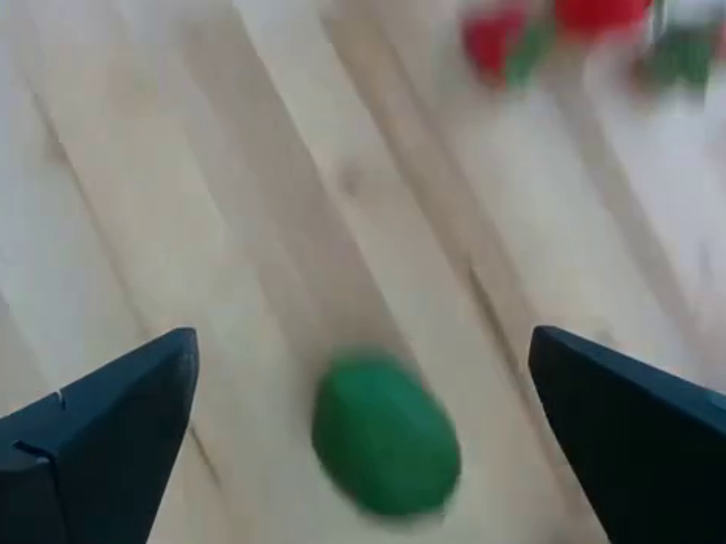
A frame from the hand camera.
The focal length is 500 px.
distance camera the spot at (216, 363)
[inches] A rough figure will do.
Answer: Approx. 8in.
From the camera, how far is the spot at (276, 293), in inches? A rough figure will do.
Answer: Approx. 8in.
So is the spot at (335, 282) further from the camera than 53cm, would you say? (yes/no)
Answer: No.
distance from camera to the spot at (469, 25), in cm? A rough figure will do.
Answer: Approx. 23cm.
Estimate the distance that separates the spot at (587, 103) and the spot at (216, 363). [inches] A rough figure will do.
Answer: Approx. 8in.
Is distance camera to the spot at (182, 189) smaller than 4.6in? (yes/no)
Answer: No.
